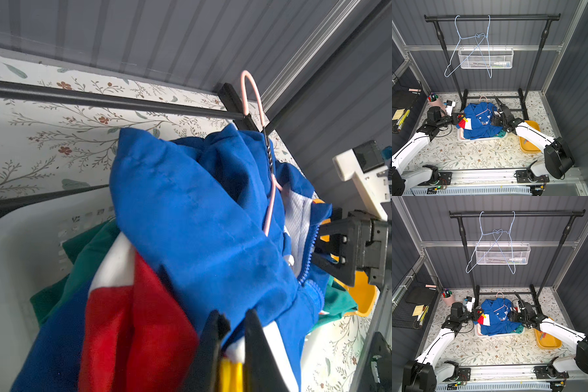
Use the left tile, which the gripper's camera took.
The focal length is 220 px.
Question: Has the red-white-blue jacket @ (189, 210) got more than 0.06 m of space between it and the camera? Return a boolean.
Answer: True

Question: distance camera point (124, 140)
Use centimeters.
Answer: Maybe 15.0 cm.

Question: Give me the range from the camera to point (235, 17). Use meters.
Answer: 0.508 m or so.

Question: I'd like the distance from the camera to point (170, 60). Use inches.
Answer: It's 21.5 in away.

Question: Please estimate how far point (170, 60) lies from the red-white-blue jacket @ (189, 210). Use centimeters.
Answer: Just about 52.0 cm.

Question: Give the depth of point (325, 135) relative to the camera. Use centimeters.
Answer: Its depth is about 69.0 cm.

